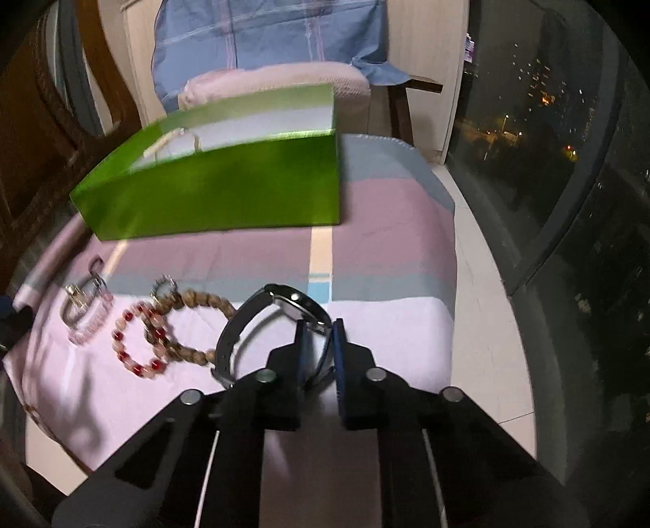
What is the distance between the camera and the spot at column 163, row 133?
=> 29.6 cm
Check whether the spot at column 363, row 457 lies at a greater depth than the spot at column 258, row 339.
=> no
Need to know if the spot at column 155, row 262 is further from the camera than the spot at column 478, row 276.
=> no
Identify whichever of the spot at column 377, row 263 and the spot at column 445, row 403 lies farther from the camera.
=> the spot at column 377, row 263
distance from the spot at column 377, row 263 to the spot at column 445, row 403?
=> 10.8 cm
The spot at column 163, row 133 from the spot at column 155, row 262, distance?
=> 26.0 cm
